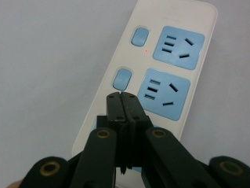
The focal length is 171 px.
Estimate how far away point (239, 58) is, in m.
0.161
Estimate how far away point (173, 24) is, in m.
0.147
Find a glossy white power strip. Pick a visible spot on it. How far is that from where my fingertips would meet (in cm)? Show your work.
Where the fingertips would meet: pixel (121, 105), depth ≈ 11.4 cm
Glossy white power strip: pixel (159, 50), depth ≈ 14.1 cm
Ahead = object depth - fingertip depth = 14.1 - 11.4 = 2.7 cm
Right of the fingertips ≈ 3.4 cm
Down from the fingertips ≈ -4.4 cm
Distance = √(ahead² + right² + down²) = √(2.7² + 3.4² + (-4.4)²) = 6.2 cm
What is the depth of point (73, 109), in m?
0.169
